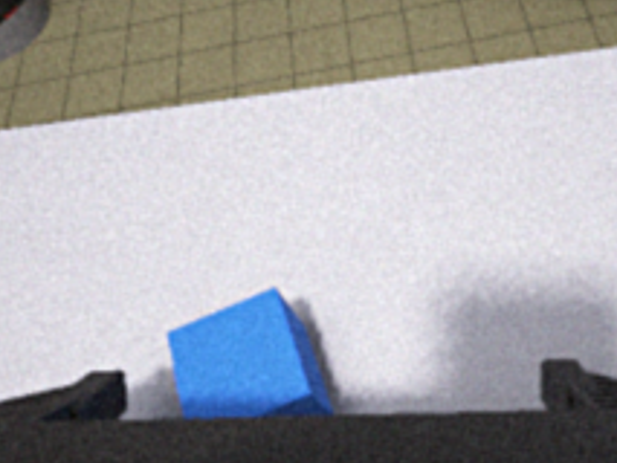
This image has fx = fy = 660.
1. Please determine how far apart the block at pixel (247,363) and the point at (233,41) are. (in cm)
Approx. 15 cm.
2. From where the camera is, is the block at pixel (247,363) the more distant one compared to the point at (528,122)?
No.
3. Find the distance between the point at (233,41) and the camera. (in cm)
Approx. 27 cm.
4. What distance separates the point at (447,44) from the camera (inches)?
Approx. 10 in.
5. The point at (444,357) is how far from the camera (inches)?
Approx. 7 in.
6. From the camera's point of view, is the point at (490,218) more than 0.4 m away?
No.
